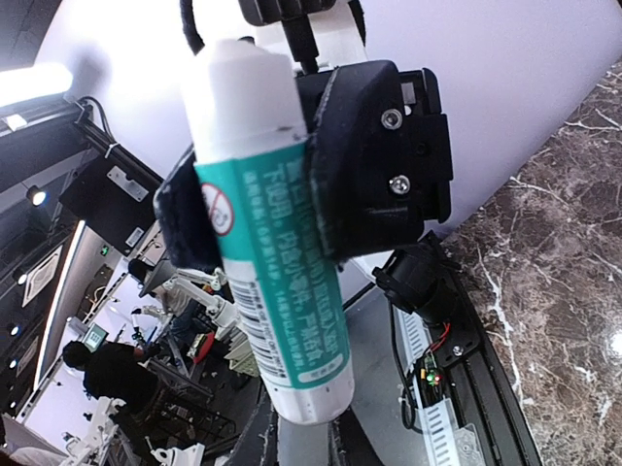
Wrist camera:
> how far is it the point at <572, 151> to the point at <165, 90>
Answer in cm.
approximately 72.7 cm
> Depth estimate for the point at <475, 349>, please. Answer in cm.
approximately 38.5 cm
> Estimate the camera's range to the point at <572, 151>. Answer in cm.
approximately 41.9 cm
> Say whether the point at <456, 315> is located less than 30 cm from the camera that shot this. Reply YES or NO.
NO
